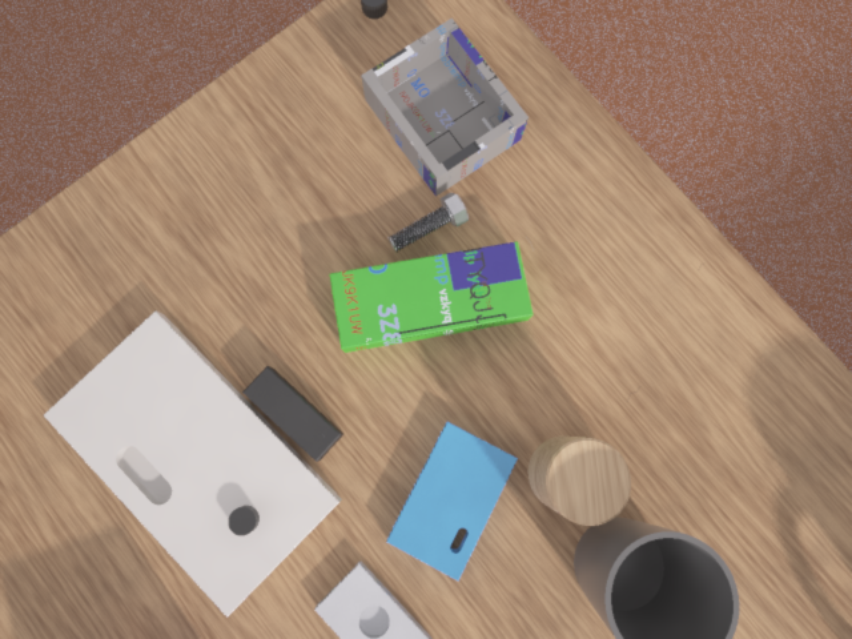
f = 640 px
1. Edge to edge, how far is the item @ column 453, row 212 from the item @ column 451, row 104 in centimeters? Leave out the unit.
0.5
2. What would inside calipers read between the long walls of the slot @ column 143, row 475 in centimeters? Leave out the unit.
1.4
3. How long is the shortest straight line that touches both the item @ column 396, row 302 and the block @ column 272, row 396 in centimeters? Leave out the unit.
3.7
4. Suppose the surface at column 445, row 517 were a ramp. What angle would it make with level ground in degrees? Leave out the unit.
0
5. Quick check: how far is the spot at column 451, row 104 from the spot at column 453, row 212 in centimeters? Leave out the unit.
7.9
